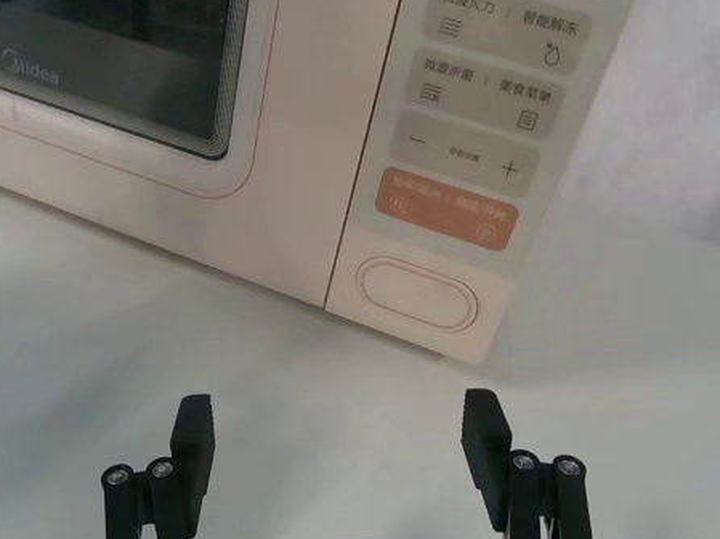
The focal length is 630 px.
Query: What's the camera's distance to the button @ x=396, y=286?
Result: The range from the camera to the button @ x=396, y=286 is 29.6 centimetres.
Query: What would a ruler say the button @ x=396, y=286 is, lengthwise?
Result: The object referred to as the button @ x=396, y=286 is roughly 5.7 centimetres long.
